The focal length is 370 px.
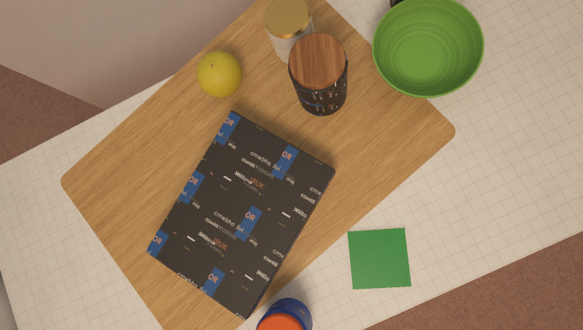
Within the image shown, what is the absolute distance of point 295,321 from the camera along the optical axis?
51.4 cm

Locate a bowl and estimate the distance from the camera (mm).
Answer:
[427, 47], 630 mm

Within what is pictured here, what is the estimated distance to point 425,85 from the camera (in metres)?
0.619

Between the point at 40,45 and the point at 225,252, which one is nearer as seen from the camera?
the point at 225,252

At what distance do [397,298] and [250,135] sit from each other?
351 mm

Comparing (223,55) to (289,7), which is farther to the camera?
(223,55)

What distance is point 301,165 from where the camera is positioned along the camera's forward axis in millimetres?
582

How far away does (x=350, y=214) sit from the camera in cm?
61.6

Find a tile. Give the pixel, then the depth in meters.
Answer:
(379, 258), 0.598 meters

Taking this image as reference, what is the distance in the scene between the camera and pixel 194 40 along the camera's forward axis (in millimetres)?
1241

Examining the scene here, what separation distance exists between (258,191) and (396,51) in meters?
0.336

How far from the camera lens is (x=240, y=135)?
1.975ft

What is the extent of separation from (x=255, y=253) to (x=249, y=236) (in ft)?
0.092

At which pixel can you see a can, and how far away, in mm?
[287, 24], 557 mm

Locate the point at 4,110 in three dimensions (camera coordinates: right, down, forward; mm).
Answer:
(-1318, -251, 1697)

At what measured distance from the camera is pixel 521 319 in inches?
50.92

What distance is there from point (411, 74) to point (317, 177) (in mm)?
243

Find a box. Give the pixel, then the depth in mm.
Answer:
(240,214), 585 mm

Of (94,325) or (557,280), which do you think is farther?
(557,280)

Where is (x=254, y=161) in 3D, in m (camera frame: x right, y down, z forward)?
(-0.059, -0.005, 0.593)

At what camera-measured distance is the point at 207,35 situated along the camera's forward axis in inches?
48.93
